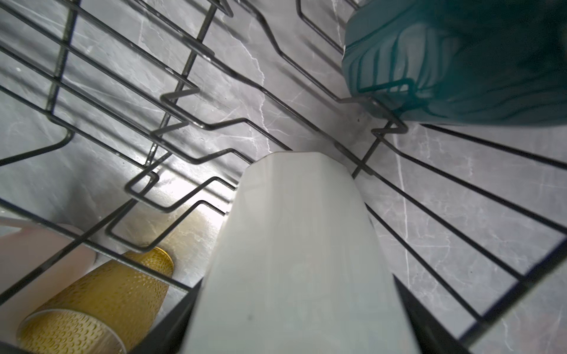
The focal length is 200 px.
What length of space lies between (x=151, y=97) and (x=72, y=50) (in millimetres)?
62

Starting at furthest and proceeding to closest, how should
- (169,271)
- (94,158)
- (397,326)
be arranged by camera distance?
1. (169,271)
2. (94,158)
3. (397,326)

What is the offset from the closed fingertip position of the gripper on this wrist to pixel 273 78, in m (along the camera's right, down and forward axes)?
(-0.016, -0.122, 0.067)

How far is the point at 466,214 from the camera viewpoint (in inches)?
8.03

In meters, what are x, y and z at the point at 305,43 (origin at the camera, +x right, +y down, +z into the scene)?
(0.010, -0.094, 0.156)

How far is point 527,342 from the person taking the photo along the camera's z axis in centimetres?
25.7

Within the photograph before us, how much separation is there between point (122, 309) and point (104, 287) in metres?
0.020

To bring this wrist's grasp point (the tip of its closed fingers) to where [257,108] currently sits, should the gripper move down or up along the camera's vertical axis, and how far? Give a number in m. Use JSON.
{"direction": "up", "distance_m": 0.101}

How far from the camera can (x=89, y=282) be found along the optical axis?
15.3 centimetres

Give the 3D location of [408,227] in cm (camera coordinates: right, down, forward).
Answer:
(12.0, 5.4, 20.7)

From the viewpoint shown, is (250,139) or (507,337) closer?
(250,139)

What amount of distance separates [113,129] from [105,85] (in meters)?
0.033

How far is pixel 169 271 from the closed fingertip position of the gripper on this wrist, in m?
0.177

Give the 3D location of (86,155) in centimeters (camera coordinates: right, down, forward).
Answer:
(-18.6, -1.4, 17.9)

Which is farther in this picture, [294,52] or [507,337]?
[507,337]

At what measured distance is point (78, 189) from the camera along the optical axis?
189 millimetres

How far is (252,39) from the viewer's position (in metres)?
0.154

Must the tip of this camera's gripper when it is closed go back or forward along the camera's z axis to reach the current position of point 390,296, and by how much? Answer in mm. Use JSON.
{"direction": "back", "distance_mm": 22}

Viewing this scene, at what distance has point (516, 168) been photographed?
19.2 centimetres

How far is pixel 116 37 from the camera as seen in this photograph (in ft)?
0.501

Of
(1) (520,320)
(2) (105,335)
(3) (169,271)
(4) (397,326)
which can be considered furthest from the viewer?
(1) (520,320)

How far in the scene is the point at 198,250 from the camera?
0.210 m

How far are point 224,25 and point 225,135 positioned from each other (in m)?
0.078

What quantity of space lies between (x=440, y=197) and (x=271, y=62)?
19.8 cm

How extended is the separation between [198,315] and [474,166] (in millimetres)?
245

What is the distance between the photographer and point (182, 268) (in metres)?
0.216

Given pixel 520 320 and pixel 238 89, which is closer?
pixel 238 89
